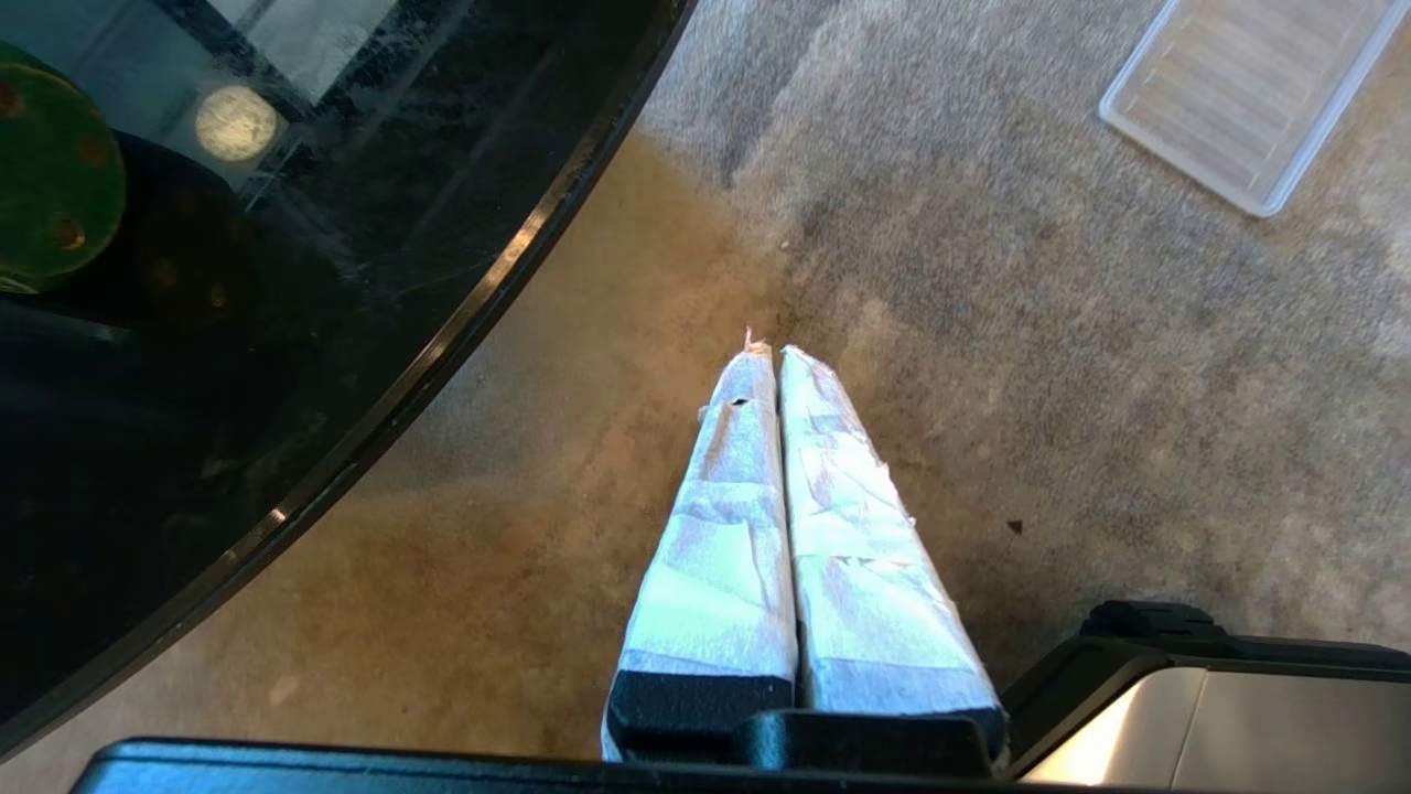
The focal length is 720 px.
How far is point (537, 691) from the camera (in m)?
0.60
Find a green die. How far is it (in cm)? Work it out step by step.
Position in the image: (50, 178)
Edge pixels: (63, 76), (63, 281)
Size in pixels = 281 − 76 = 205 px
True size ≈ 4.8 cm
Depth = focal length × true size ÷ size in pixels = 720 × 4.8 ÷ 205 = 16.9 cm
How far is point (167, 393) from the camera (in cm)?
18.9
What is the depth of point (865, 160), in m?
0.66
